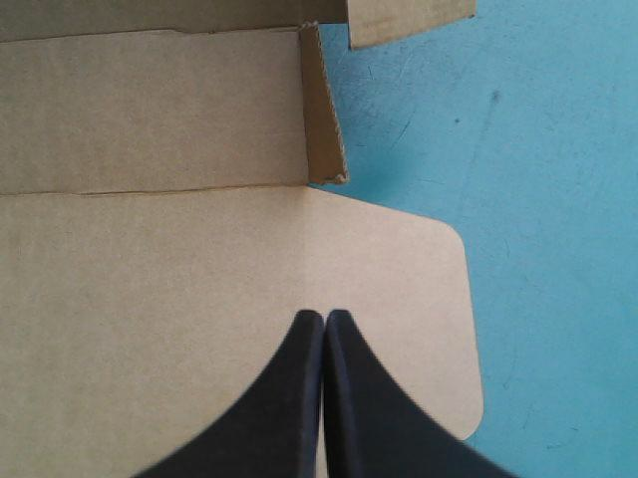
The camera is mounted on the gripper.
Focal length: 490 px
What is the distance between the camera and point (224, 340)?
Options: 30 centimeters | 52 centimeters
30 centimeters

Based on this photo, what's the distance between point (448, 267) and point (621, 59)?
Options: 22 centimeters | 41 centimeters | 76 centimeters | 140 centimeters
22 centimeters

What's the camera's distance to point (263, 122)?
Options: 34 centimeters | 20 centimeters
34 centimeters

